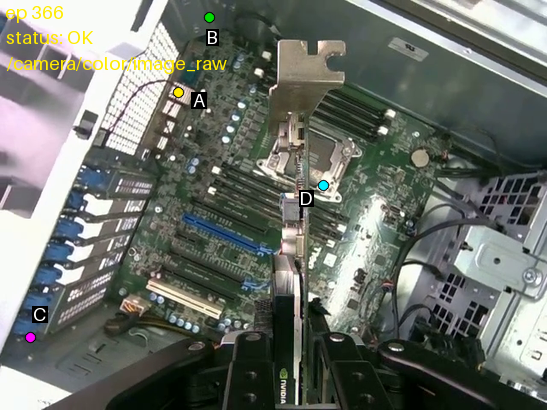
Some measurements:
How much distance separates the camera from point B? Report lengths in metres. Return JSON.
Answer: {"result_m": 0.296}
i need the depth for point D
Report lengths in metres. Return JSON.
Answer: {"result_m": 0.372}
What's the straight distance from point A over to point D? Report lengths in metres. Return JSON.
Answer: {"result_m": 0.180}
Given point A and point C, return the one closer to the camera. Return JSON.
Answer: {"result": "point C"}
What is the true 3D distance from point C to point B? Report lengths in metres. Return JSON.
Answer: {"result_m": 0.306}
